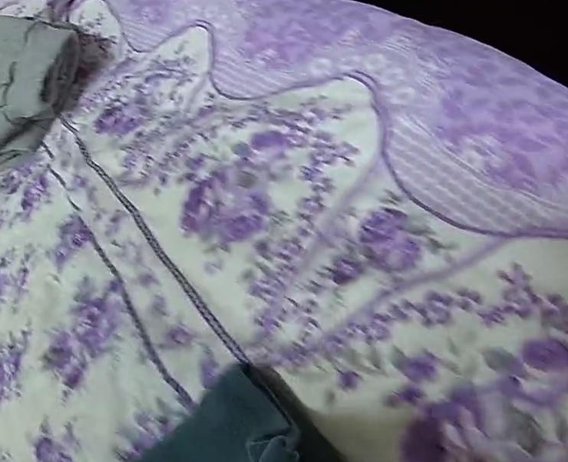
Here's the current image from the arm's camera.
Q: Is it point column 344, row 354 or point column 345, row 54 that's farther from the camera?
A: point column 345, row 54
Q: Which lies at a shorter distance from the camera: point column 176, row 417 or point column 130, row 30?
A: point column 176, row 417
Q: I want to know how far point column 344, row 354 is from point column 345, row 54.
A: about 19.6cm
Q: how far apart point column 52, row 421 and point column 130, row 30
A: about 39.9cm
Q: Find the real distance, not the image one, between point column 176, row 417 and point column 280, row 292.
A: about 7.3cm
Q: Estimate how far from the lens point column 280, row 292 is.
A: about 20.9cm
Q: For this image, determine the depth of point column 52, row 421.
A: about 22.5cm
